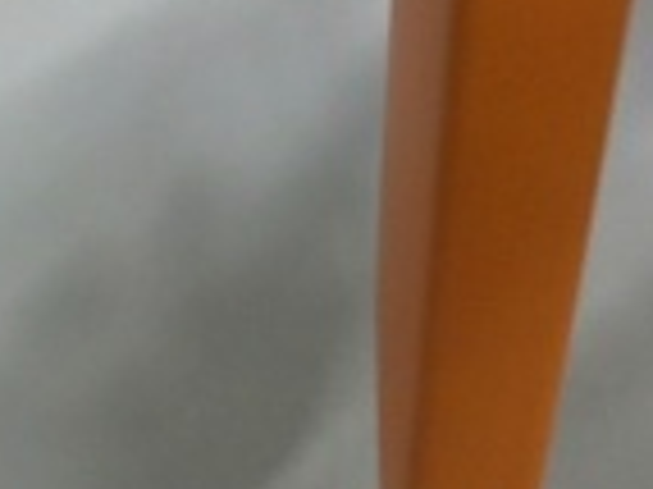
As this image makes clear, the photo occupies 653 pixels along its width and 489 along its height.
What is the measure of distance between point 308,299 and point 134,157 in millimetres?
55

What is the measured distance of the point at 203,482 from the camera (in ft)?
0.63

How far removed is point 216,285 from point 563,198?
0.15 metres

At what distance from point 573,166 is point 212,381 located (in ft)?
0.47

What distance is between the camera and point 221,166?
231 mm

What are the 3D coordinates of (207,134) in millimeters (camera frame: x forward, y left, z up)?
(237, 29, 26)

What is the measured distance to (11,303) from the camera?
0.687 feet

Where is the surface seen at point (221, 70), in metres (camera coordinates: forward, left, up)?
(0.247, 0.027, 0.044)

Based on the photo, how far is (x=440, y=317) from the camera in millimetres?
76

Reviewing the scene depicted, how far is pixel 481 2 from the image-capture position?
0.06 m

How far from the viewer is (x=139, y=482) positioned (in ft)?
0.63

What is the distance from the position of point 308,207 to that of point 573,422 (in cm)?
7.2

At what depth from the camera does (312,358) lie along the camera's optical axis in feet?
0.68

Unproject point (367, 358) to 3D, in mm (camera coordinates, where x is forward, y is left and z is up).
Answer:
(208, -8, -23)

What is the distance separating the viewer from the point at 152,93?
242 millimetres

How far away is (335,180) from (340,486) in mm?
71

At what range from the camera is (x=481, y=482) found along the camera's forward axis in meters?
0.09
